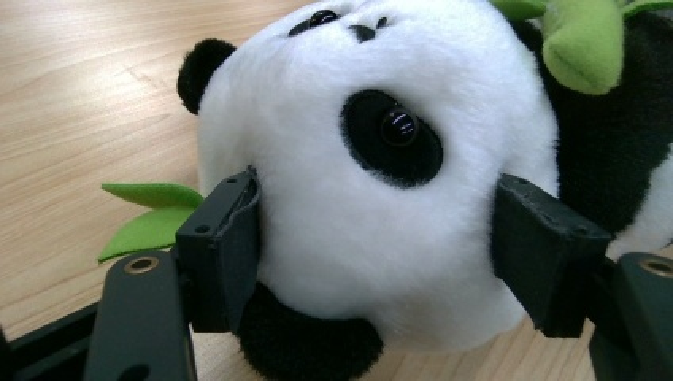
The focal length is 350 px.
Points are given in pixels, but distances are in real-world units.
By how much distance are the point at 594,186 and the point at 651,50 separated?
0.039 m

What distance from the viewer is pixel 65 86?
0.627 feet

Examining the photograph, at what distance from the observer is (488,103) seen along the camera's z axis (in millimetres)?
89

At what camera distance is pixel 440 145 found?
9.1 centimetres

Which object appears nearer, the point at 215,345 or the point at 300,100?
the point at 300,100

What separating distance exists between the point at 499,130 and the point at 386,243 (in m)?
0.040

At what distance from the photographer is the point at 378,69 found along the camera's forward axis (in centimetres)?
9.3

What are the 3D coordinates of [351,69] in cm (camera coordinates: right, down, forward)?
(0.4, -3.3, 9.3)

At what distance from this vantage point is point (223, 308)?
70 millimetres

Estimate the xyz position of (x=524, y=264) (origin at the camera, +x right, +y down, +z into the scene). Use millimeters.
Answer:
(39, 15, 72)

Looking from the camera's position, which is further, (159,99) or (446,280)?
(159,99)

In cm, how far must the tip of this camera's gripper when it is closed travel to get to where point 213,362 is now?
8.1

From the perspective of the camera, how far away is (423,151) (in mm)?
91

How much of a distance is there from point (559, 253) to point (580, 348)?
13.0 cm

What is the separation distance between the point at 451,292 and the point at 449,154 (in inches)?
1.37

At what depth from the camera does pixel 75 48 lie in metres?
0.213

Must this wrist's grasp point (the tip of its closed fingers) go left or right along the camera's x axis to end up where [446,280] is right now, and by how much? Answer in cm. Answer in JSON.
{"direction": "right", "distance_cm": 1.8}

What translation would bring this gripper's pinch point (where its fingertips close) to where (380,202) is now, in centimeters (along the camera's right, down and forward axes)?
(0.1, 0.1, -2.4)

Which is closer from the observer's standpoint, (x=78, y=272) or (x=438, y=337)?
(x=438, y=337)

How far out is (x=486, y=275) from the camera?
0.084 m

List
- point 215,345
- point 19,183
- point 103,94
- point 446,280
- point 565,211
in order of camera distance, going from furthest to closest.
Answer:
point 103,94
point 19,183
point 215,345
point 446,280
point 565,211

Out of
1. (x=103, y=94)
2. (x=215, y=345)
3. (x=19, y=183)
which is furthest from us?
(x=103, y=94)

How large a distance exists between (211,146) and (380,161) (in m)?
0.053

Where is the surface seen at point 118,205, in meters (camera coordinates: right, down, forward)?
(-0.097, 0.007, 0.152)

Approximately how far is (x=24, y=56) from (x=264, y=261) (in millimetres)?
219

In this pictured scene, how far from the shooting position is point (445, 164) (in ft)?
0.281

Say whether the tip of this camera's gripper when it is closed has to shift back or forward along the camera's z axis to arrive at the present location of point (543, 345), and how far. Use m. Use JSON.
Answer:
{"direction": "forward", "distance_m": 0.039}
